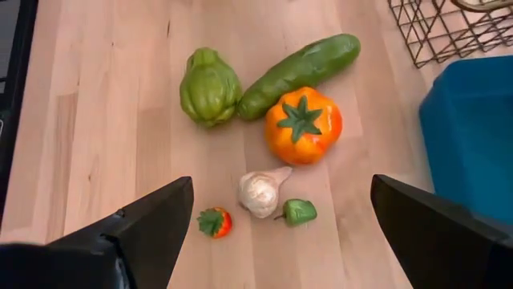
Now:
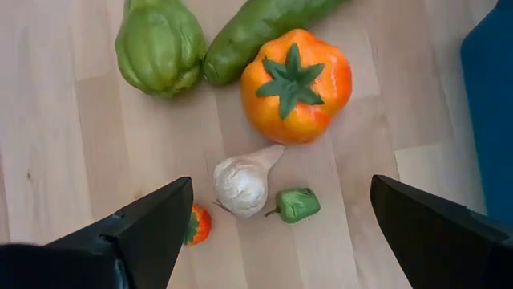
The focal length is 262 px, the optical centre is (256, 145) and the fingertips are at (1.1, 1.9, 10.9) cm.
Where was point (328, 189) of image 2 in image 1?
[323, 203]
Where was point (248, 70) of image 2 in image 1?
[272, 110]
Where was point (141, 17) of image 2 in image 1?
[201, 70]
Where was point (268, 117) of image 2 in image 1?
[283, 141]
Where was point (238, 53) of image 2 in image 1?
[264, 99]
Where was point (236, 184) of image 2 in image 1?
[256, 188]
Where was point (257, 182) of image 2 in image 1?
[271, 189]
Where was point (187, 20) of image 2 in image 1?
[231, 75]
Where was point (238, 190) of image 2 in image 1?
[258, 193]
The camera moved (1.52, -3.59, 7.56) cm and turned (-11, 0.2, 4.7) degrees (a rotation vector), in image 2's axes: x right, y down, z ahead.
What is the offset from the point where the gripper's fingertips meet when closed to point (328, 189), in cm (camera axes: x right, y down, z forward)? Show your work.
Match in image 1: (323, 203)
Lens distortion: small
Without the rotation = (323, 203) rotated by (11, -0.2, -4.7) degrees = (323, 146)
Shift in y = 146 - 189 = -43 px
Pixels from centre = 146 - 145 = 1 px
Depth = (focal length * move down - pixels from centre * move ahead) / shift = (262 * (-3.59) - 1 * 7.56) / (-43) = (-940.58 - 7.56) / (-43) = -948.14 / (-43) = 22.0 cm
Right of the camera = (x - centre x) * depth / focal length = (328 - 256) * 22.0 / 262 = 6.0 cm
Down from the camera = (y - centre y) * depth / focal length = (189 - 145) * 22.0 / 262 = 3.7 cm
From the fingertips = (right, down, depth) - fingertips = (6.0, 3.7, 22.0) - (1.1, 1.9, 10.9) = (4.9, 1.8, 11.1) cm
If I closed now, would that point be between the fingertips? no
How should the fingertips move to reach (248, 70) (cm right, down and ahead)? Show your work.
Match in image 1: (272, 110)
Lens distortion: small, but the shift is too small to rely on once the turn is undone
Depth by eye ≈ 18.2 cm
Right of the camera = (x - centre x) * depth / focal length = (248 - 256) * 18.2 / 262 = -0.6 cm
Down from the camera = (y - centre y) * depth / focal length = (70 - 145) * 18.2 / 262 = -5.2 cm
From the fingertips = (right, down, depth) - fingertips = (-0.6, -5.2, 18.2) - (1.1, 1.9, 10.9) = (-1.7, -7.1, 7.3) cm
If I closed now, would that point be between the fingertips? no
